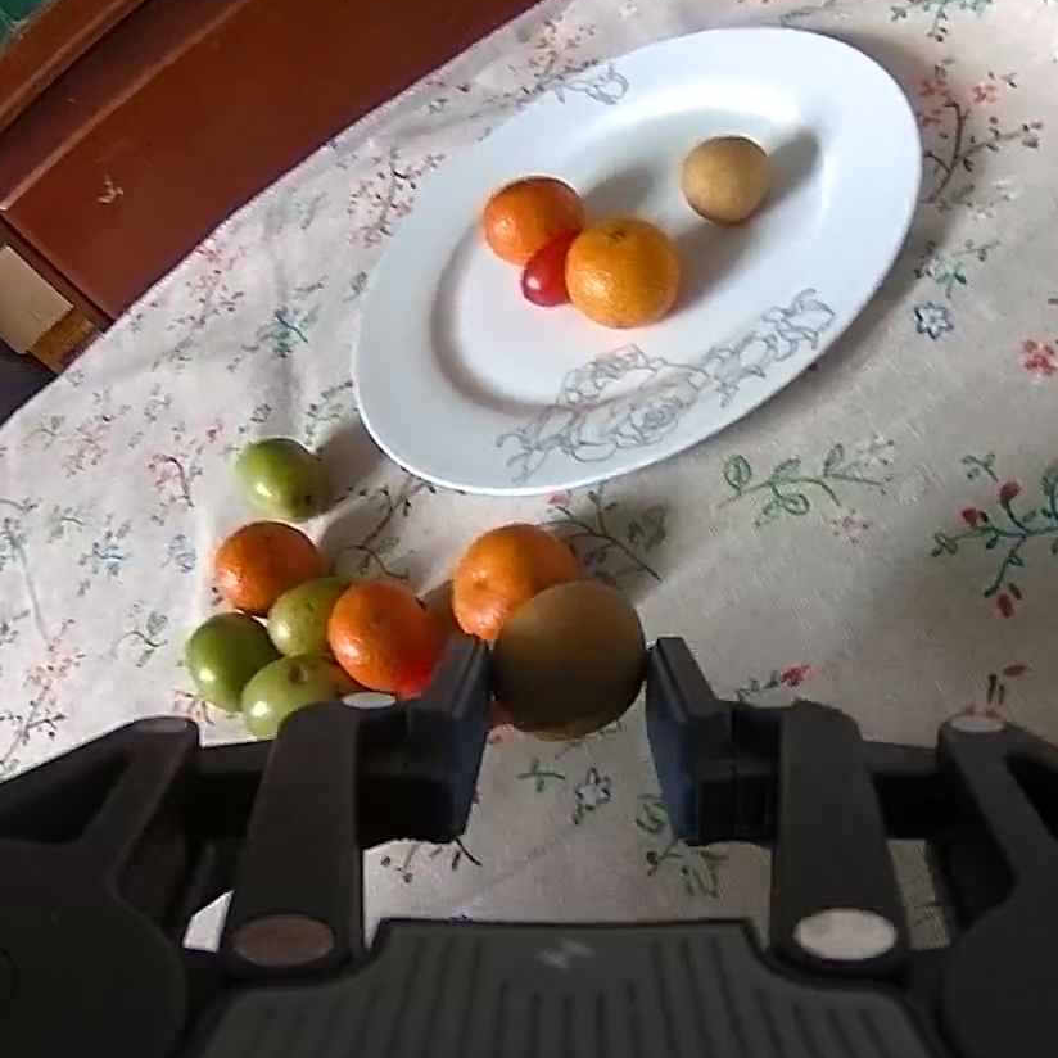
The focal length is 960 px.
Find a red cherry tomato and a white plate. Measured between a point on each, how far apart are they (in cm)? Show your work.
Red cherry tomato: at (543, 280), depth ≈ 29.9 cm
White plate: at (485, 390), depth ≈ 30.2 cm
Gap across the image ≈ 3.9 cm
Depth gap = 30.2 - 29.9 = 0.3 cm
Distance = √(gap across the image² + depth gap²) = √(3.9² + 0.3²) = 3.9 cm
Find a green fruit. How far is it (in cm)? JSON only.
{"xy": [229, 646], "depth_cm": 26.7}
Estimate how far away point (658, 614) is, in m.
0.228
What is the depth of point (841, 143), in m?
0.282
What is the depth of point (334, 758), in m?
0.085
